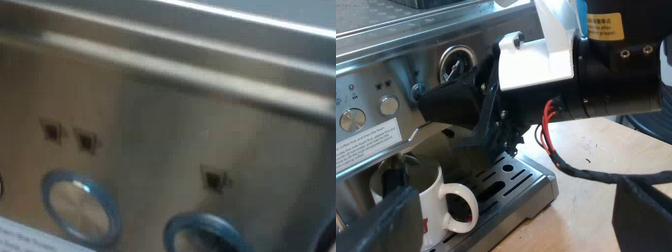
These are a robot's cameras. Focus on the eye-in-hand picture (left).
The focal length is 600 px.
Does the spot at <175, 168> appear deeper in the image than the spot at <21, 179>?
A. Yes
B. No
Answer:
B. No
Looking at this photo, what's the depth of the spot at <2, 200>?
A. 0.26 metres
B. 0.14 metres
Answer:
B. 0.14 metres
Depth of the spot at <217, 151> from the viewer?
A. 0.16 metres
B. 0.11 metres
Answer:
B. 0.11 metres
How far into the scene is the spot at <263, 130>, counting from the camera?
A. 0.51 metres
B. 0.29 metres
C. 0.17 metres
D. 0.10 metres
Answer:
D. 0.10 metres
ok so the spot at <286, 103> and the spot at <55, 227>, which one is further away from the camera in this shot
A. the spot at <55, 227>
B. the spot at <286, 103>
Answer:
A. the spot at <55, 227>
Now find how far the spot at <175, 168> is from the spot at <286, 103>. Use metres. Round it.
Answer:
0.03 metres.
How far apart, point to point, are the spot at <55, 227> and the spot at <217, 151>?
A. 0.10 metres
B. 0.05 metres
Answer:
B. 0.05 metres
How far is the spot at <21, 179> located from the spot at <2, 200>? Use metres. Round it.
Answer:
0.01 metres.
